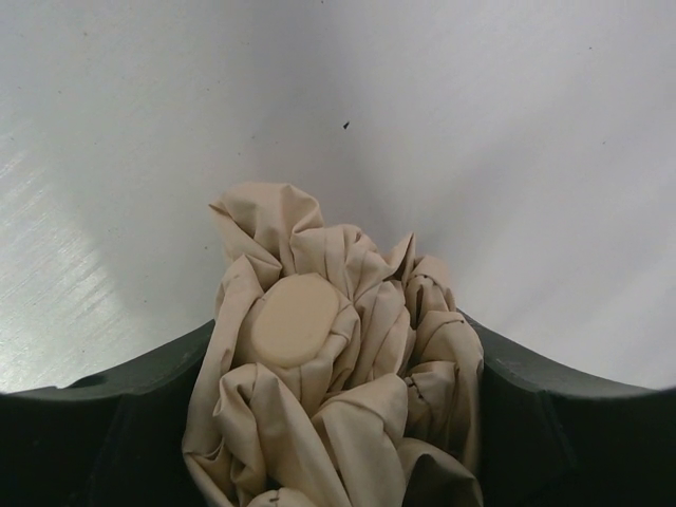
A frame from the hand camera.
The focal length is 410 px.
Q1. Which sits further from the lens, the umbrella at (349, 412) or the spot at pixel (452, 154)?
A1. The spot at pixel (452, 154)

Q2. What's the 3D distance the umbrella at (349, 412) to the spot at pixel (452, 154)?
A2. About 9.9 centimeters

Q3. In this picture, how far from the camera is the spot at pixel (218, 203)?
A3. About 11.3 centimeters

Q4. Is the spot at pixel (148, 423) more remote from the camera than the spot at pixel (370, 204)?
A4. No

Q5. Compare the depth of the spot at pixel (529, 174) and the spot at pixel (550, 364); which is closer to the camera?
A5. The spot at pixel (550, 364)

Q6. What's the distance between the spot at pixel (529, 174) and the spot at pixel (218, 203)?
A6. About 12.1 centimeters

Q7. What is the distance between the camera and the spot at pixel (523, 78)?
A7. About 13.9 centimeters

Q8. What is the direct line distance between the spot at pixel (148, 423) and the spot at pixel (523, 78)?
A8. About 14.7 centimeters

